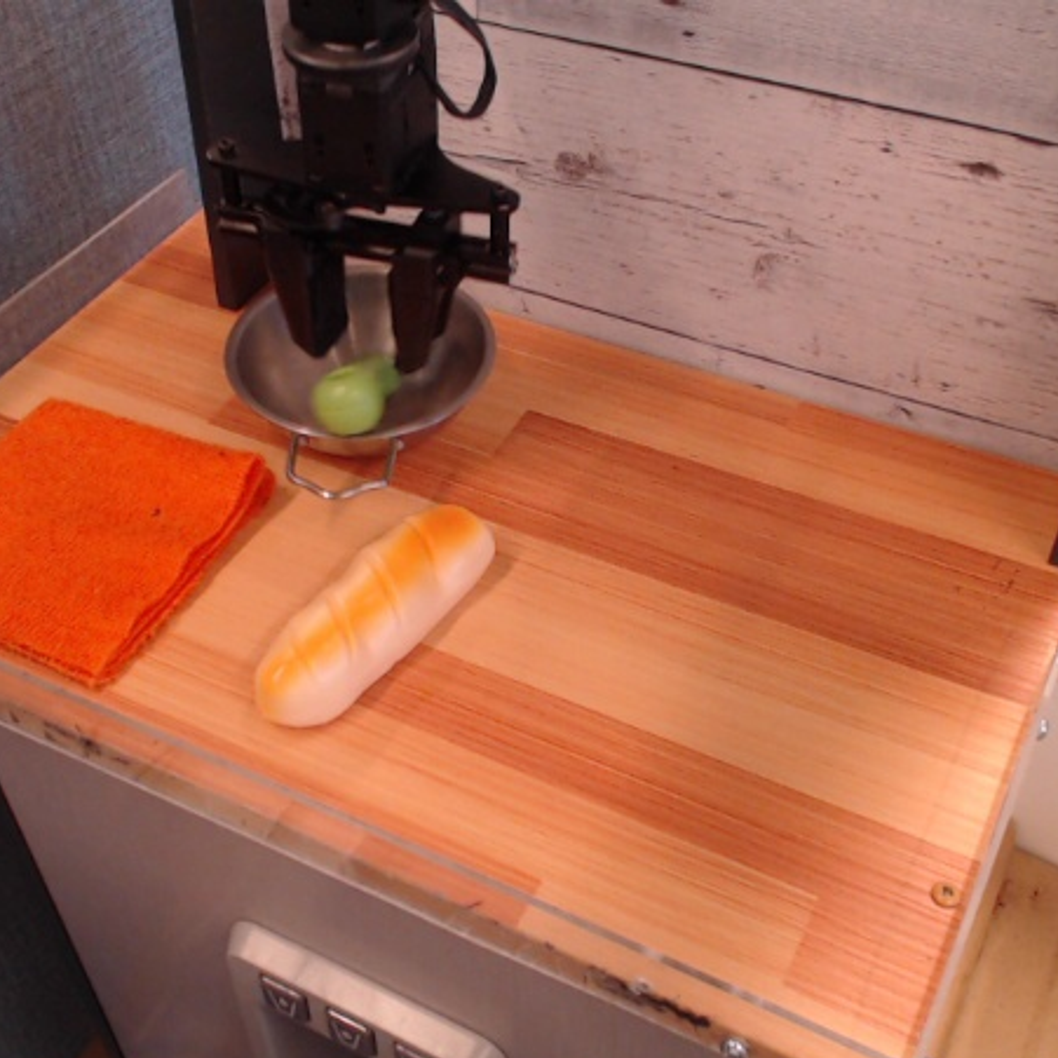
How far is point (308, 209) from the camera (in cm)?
46.4
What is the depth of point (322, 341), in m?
0.491
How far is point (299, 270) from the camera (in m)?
0.461
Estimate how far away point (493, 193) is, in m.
0.440
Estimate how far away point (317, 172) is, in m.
0.437
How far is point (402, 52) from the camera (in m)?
0.408
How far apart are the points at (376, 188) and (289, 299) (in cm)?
5.5
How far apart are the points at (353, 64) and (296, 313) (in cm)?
9.6
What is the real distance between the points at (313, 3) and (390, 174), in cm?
5.4
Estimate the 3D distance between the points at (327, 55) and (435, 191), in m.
0.054
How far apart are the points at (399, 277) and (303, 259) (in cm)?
3.3
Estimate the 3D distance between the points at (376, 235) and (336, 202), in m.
0.020
